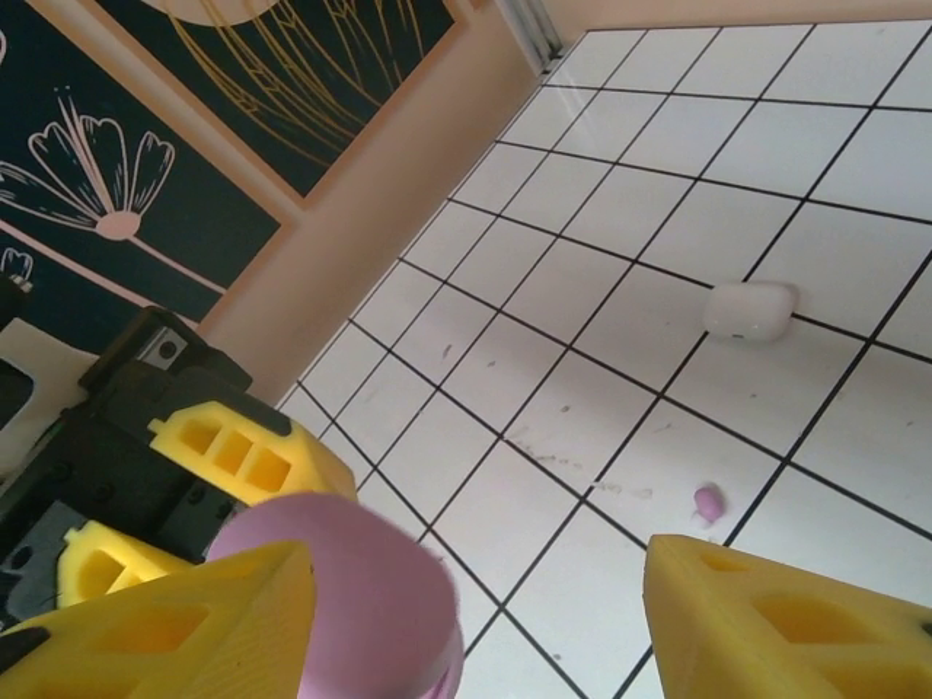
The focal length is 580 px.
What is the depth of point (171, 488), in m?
0.19
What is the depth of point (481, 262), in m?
0.64
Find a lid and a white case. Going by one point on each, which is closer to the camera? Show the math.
Lid: pixel (357, 590), depth ≈ 12.1 cm
White case: pixel (750, 309), depth ≈ 41.8 cm
Depths: 12.1 < 41.8
Closer: lid
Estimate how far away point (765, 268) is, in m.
0.45
